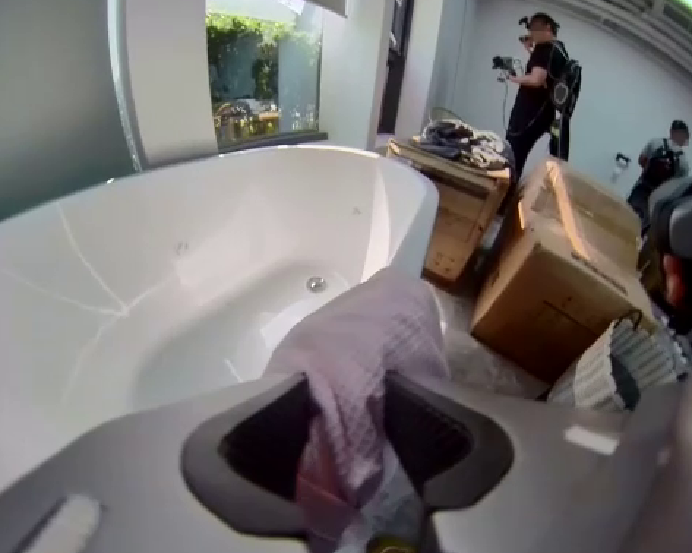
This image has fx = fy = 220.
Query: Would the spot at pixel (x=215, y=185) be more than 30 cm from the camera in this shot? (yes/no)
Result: yes
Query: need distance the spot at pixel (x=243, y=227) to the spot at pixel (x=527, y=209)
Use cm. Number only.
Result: 104.3
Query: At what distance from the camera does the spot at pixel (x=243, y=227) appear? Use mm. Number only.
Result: 645
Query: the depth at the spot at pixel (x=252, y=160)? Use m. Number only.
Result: 0.582
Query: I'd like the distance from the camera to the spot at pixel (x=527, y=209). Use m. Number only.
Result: 0.705
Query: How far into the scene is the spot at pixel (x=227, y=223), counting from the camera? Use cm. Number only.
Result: 60.0
